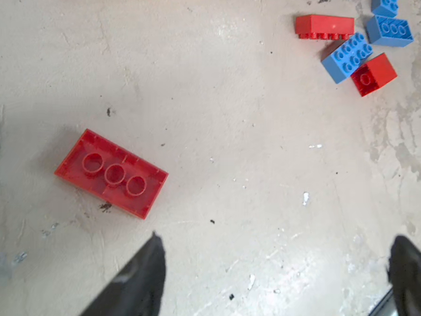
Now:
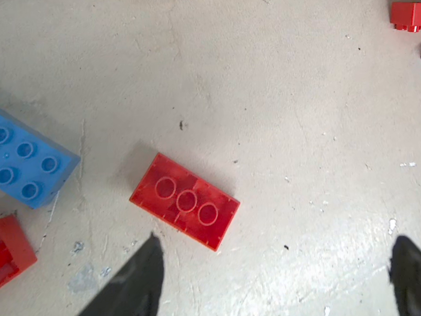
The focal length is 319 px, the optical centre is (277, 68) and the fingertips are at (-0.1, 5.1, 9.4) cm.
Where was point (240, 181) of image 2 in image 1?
[167, 162]
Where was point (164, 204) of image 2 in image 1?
[91, 178]
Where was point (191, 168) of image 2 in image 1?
[120, 144]
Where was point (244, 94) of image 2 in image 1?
[171, 86]
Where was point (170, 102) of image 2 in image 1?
[97, 91]
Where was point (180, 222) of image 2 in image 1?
[108, 194]
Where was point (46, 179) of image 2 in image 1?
out of view
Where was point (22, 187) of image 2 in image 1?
out of view
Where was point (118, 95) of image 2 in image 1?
[43, 82]
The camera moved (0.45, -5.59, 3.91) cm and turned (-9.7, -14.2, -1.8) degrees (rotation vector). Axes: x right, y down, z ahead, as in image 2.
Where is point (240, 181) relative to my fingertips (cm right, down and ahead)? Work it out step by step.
Same point in image 1: (167, 162)
Lens distortion: small
Corrected for the turn = (167, 162) rotated by (9.7, 14.2, 1.8) degrees = (251, 100)
Parallax in y = 100 − 181 = -81 px
Pixels from centre = 100 − 68 = 32 px
Depth = (focal length × move down − pixels from centre × move ahead) / parallax = (319 × (-5.59) − 32 × 3.91) / (-81) = (-1783.21 − 125.12) / (-81) = -1908.33 / (-81) = 23.6 cm
Right of the camera ≈ -2.7 cm
Down from the camera ≈ 7.8 cm
Offset = (right, down, depth) − fingertips = (-2.7, 7.8, 23.6) − (-0.1, 5.1, 9.4) = (-2.6, 2.7, 14.2) cm
Is that point where the fingertips would close? no
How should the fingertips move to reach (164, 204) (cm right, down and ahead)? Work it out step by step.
Same point in image 1: (91, 178)
Lens distortion: small
Corrected for the turn = (91, 178) rotated by (9.7, 14.2, 1.8) degrees = (188, 109)
Parallax in y = 109 − 204 = -95 px
Pixels from centre = 109 − 68 = 41 px
Depth = (focal length × move down − pixels from centre × move ahead) / parallax = (319 × (-5.59) − 41 × 3.91) / (-95) = (-1783.21 − 160.31) / (-95) = -1943.52 / (-95) = 20.5 cm
Right of the camera ≈ -7.2 cm
Down from the camera ≈ 8.2 cm
Offset = (right, down, depth) − fingertips = (-7.2, 8.2, 20.5) − (-0.1, 5.1, 9.4) = (-7.1, 3.1, 11.1) cm
Is that point where the fingertips would close? no
